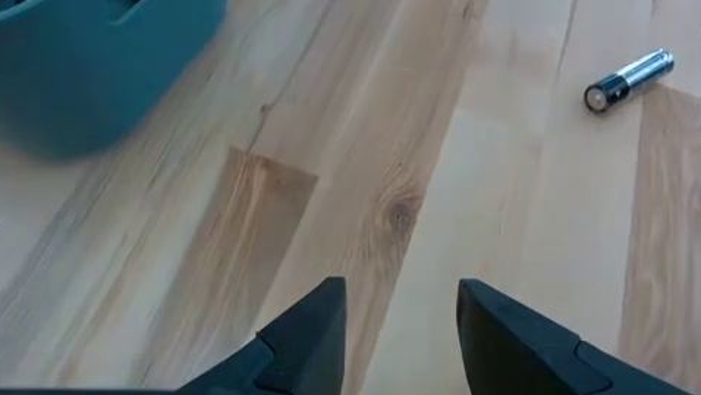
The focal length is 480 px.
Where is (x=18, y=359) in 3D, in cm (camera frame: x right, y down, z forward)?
(-11.1, 5.4, 15.6)

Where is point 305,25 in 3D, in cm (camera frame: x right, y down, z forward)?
(-2.2, -8.4, 23.8)

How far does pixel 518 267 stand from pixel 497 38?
12.4 cm

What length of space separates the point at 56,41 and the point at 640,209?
0.741 ft

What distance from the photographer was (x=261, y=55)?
0.227 m

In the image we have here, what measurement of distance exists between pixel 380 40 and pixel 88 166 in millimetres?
143

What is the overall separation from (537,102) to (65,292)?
21.4 centimetres

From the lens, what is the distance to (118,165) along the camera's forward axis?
0.634 feet

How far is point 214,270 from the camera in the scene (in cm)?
17.6

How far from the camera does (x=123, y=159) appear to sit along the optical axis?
195 mm

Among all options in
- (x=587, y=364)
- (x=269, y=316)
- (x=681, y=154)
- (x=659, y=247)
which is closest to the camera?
(x=587, y=364)

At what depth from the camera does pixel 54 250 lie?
0.573 ft

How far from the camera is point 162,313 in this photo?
16.7 centimetres

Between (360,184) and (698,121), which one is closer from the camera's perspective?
(360,184)

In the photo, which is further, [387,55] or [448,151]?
[387,55]

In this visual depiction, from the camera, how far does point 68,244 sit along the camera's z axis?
0.578ft

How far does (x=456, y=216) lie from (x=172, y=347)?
118 millimetres

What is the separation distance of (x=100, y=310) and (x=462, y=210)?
0.142 metres

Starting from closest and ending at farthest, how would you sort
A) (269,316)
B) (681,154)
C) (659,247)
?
(269,316) < (659,247) < (681,154)

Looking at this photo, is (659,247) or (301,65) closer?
(659,247)

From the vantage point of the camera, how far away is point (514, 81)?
9.12 inches

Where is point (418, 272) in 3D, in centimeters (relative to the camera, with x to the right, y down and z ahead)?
(2.6, 2.9, 18.1)

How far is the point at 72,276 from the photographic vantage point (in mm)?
171
